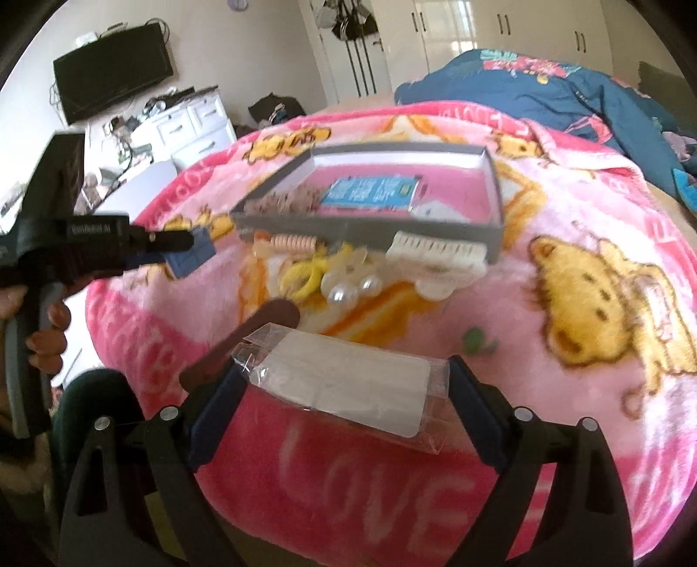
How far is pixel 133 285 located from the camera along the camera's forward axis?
1.019 feet

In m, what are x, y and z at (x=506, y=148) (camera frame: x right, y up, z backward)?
(0.289, 0.248, -0.371)

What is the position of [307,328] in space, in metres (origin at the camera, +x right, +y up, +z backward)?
(-0.029, -0.032, -0.198)

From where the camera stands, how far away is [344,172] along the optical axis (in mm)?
402

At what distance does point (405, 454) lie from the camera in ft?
0.401

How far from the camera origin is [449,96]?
48.6 centimetres

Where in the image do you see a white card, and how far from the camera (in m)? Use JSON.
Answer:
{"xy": [349, 384], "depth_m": 0.104}

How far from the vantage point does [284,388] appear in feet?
0.343

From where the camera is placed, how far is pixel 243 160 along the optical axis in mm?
576

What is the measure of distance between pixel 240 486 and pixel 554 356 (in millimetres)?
221

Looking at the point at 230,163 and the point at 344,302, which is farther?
the point at 230,163

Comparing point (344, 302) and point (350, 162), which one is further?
point (350, 162)

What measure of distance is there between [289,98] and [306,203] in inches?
89.82

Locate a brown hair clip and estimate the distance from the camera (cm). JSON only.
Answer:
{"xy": [274, 315], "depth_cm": 18.8}

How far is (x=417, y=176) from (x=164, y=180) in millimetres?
1259

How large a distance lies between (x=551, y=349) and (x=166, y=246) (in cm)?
28.4

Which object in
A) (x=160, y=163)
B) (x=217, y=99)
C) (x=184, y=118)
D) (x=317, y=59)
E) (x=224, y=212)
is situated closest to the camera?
(x=224, y=212)

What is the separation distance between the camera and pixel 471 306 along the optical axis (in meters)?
0.182

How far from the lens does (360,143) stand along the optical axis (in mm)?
396
